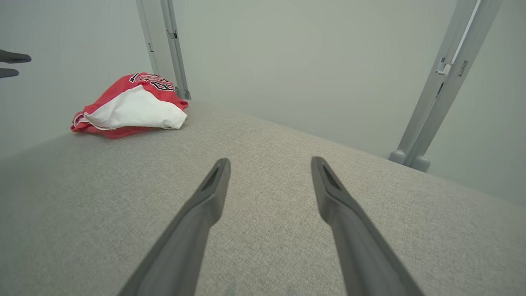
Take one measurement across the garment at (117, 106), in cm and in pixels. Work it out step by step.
Physical size ≈ 20.7 cm
Edge pixels: (76, 113), (178, 97)
Size in the image = √((178 - 76)² + (113 - 97)²) = 103 px
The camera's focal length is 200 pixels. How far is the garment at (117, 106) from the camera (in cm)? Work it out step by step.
Depth = focal length · physical size / size in the image = 200 · 20.7 / 103 = 40.2 cm
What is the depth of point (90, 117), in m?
0.330
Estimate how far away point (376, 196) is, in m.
0.257
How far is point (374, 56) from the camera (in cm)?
53.6
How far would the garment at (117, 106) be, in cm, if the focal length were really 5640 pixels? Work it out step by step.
Depth = focal length · physical size / size in the image = 5640 · 20.7 / 103 = 1133.5 cm
